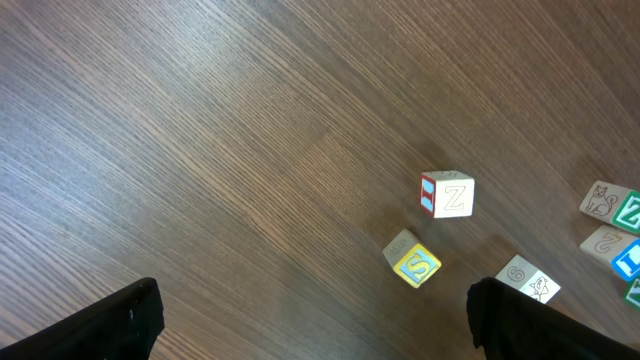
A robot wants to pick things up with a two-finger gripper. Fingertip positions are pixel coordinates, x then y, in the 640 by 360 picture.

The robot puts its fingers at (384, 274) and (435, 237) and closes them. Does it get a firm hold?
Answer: Yes

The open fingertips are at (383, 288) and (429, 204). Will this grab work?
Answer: No

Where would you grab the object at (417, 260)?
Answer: [[376, 265], [436, 239]]

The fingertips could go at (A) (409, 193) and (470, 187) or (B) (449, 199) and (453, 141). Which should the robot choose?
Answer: A

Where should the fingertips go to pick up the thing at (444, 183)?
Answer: [[401, 195], [477, 184]]

